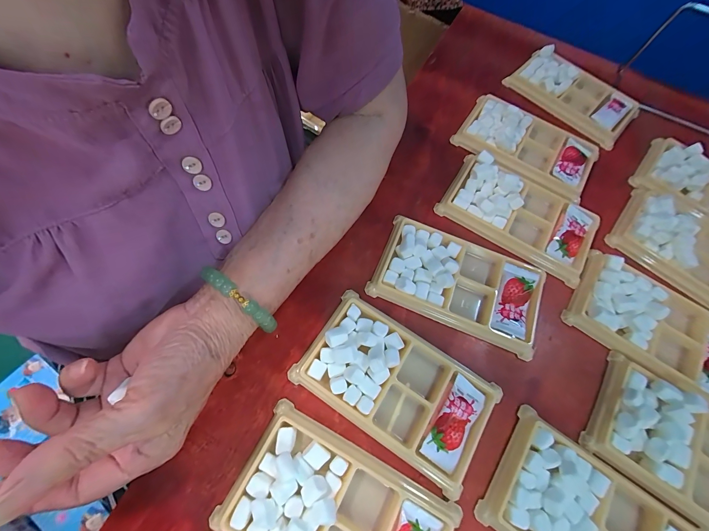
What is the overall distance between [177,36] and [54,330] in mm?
204

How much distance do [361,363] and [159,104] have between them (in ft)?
0.675

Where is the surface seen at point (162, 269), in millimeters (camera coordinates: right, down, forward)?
(-148, 3, 233)

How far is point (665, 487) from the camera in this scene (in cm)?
20.1

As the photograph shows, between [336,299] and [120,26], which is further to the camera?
[336,299]

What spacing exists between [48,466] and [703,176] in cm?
55.9

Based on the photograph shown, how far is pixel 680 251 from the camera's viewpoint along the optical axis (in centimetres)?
27.0

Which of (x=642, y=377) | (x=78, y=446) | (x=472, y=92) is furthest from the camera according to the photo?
(x=472, y=92)

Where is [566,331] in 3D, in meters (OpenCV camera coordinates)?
(0.177, 0.055, 0.251)

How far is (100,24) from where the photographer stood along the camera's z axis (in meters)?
0.139

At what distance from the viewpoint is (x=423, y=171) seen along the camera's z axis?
0.303m

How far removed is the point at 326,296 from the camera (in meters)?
0.245

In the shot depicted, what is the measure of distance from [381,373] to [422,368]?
3.6 cm

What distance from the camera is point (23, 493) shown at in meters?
0.123

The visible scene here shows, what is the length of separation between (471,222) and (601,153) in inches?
7.27

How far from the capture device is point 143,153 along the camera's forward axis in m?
0.188

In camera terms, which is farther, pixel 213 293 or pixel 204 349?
pixel 213 293

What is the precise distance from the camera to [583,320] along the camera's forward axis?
244 mm

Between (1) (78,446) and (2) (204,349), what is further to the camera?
(2) (204,349)

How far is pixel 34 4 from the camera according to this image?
12.3cm

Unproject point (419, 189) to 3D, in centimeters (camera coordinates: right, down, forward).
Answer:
(6.4, -7.4, 29.5)

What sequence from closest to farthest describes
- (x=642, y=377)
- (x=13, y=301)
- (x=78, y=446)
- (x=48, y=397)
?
1. (x=78, y=446)
2. (x=48, y=397)
3. (x=13, y=301)
4. (x=642, y=377)

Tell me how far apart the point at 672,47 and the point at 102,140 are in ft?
1.668
